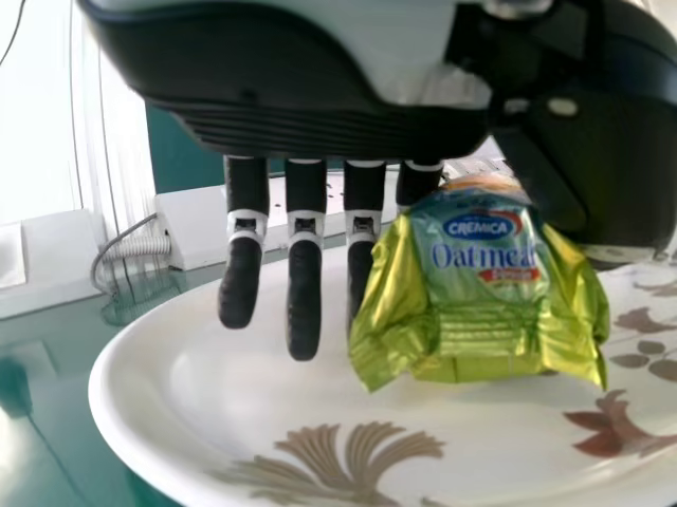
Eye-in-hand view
camera range to the point at (x=470, y=442):
9 cm.
camera depth of the point at (x=95, y=293):
33 cm.
estimated depth of the point at (x=437, y=472):
8 cm.
